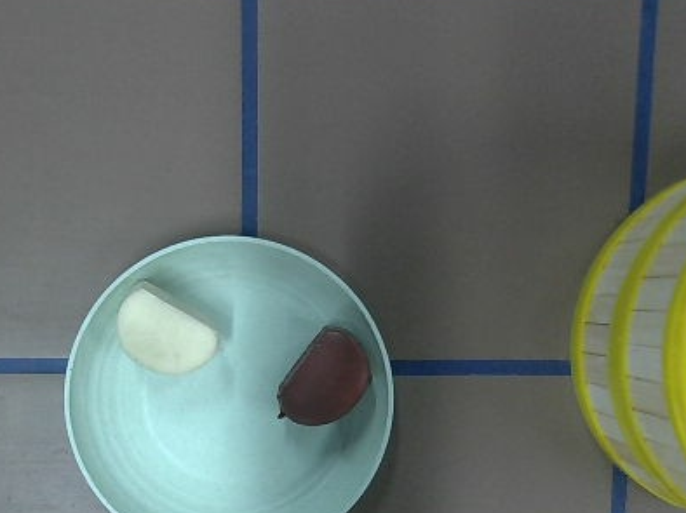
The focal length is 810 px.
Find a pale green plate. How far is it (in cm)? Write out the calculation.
Position in the image: (190, 458)
Endpoints: (65, 398), (392, 398)
Apparent size = 392 − 65 = 327 px
True size ≈ 19.9 cm
Depth = focal length × true size / apparent size = 810 × 19.9 / 327 = 49.3 cm
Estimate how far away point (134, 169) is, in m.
0.501
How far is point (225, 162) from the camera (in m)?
0.501
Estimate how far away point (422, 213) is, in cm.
50.4
